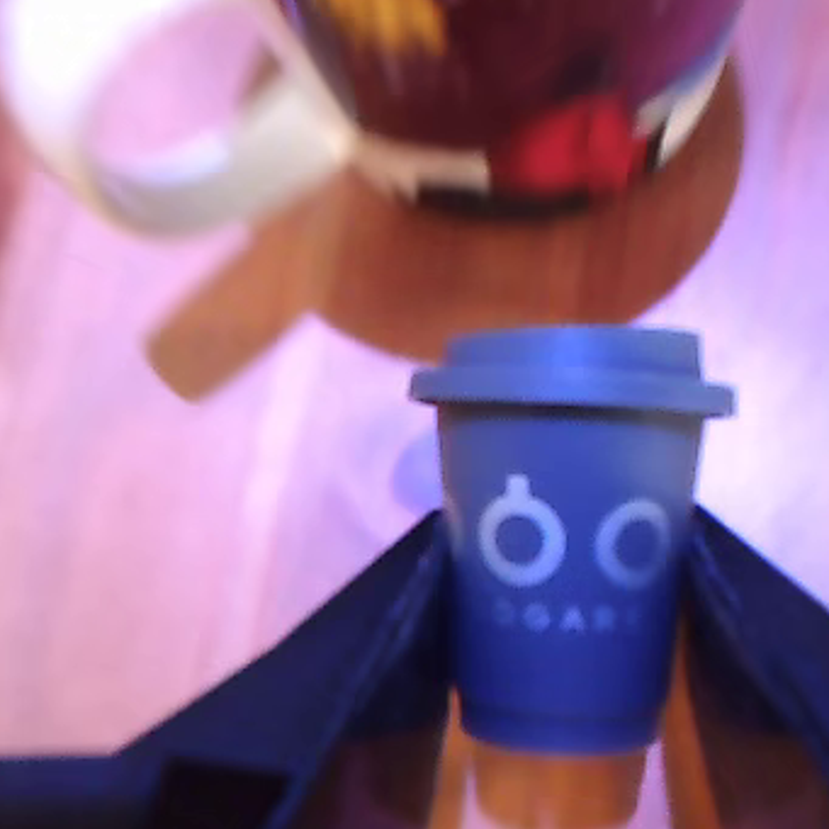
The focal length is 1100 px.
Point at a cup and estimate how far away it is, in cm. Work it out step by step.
Location: (572, 424)
Endpoints: (572, 326), (572, 752)
Apparent span = 752 - 326 = 426 px
True span ~ 4.1 cm
Distance = focal length * true span / apparent span = 1100 * 4.1 / 426 = 10.6 cm
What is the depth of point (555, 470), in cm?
10.6
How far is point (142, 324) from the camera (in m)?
0.177
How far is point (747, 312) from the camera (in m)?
0.171
